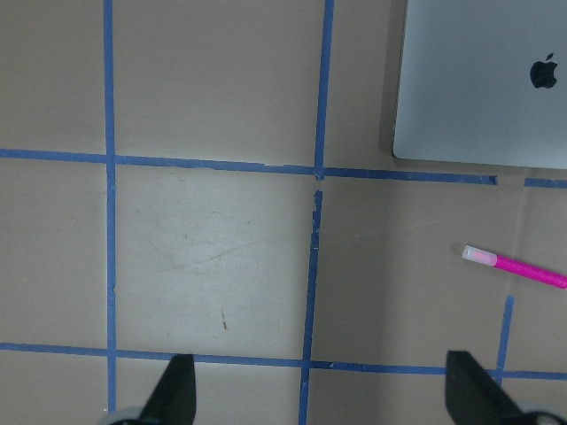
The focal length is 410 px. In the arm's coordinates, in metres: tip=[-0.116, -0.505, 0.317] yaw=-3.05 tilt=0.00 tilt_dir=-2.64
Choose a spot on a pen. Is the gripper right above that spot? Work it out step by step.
Pen: pixel (514, 265)
Spot straight below the gripper: (298, 232)
Offset right in the image: about 0.250 m
Offset up in the image: about -0.044 m
Image right, in the arm's axes = (cos(yaw), sin(yaw)) = (cos(-3.05), sin(-3.05)) = (-0.996, -0.091)
Image up, in the arm's axes = (-sin(yaw), cos(yaw)) = (0.091, -0.996)
Move = offset right * image right + offset up * image up = 0.250 * (-0.996, -0.091) + (-0.044) * (0.091, -0.996) = (-0.253, 0.021) m
Goal = tip + move = (-0.116, -0.505) + (-0.253, 0.021) = (-0.369, -0.484) m
Distance to move = sqrt((-0.253)^2 + 0.021^2) = 0.254 m
Lined up (within 0.02 m)? 0.254 >= 0.02, so no
